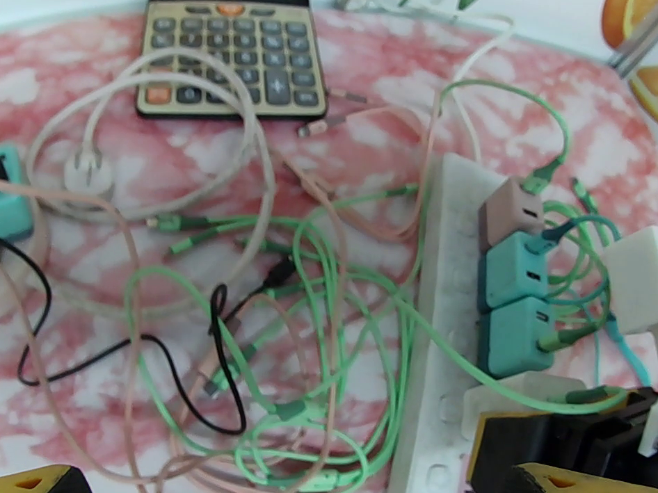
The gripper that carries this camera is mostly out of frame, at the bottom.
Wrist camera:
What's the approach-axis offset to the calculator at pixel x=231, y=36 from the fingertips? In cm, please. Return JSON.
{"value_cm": 33}
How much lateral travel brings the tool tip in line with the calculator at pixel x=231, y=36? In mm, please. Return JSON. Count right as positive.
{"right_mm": -28}
